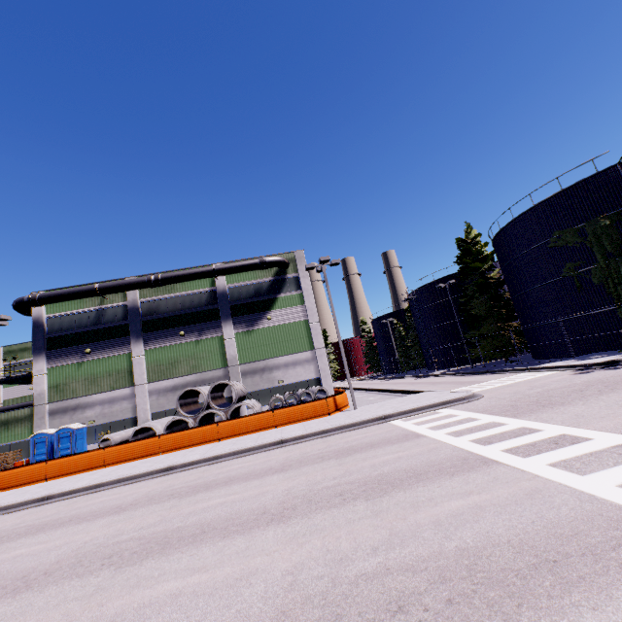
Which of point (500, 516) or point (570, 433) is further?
point (570, 433)

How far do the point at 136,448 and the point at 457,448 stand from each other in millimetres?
17173

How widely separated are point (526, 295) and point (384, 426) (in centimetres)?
2184

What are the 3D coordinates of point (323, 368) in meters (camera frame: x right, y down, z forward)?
(1.12, 5.33, 28.67)

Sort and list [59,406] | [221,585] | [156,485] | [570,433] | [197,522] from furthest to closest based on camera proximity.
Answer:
[59,406] > [156,485] > [570,433] > [197,522] > [221,585]

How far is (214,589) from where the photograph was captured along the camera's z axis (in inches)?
182

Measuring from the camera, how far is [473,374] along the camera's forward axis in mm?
27672

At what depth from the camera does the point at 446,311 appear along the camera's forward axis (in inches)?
1681

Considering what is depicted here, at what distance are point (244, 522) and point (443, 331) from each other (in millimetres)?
41507

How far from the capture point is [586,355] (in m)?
22.1

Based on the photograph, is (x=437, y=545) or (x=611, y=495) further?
(x=611, y=495)

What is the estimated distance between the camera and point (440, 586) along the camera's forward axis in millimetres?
3734

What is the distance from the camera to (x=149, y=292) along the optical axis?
29078mm

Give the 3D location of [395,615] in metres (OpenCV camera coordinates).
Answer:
(0.93, 3.38, 3.45)

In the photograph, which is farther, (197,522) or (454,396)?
(454,396)

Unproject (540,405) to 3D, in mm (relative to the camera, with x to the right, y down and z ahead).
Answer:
(8488, 3499, 11484)

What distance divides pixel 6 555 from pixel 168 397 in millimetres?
19862

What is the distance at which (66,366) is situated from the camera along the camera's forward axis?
1062 inches

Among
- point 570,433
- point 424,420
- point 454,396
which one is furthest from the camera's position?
point 454,396

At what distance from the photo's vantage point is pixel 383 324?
215 feet

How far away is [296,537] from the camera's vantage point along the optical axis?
222 inches

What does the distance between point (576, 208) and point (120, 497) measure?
32.0 meters

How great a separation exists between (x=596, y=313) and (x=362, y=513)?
83.7 feet
